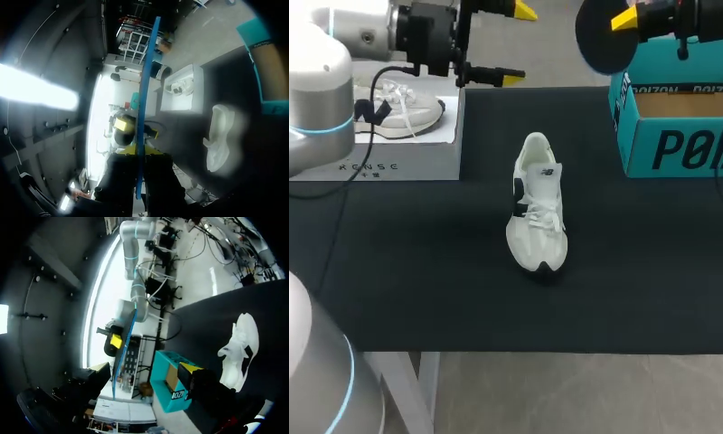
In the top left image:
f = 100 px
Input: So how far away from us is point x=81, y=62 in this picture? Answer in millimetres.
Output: 3151 millimetres
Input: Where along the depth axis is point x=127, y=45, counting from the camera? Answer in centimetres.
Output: 336.2 centimetres
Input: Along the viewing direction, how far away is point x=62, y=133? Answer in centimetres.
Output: 241.1 centimetres
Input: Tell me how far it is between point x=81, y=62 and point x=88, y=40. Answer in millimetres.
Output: 1020 millimetres
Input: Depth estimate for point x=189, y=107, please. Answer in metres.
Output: 0.582 metres
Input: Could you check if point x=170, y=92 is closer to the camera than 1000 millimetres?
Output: yes
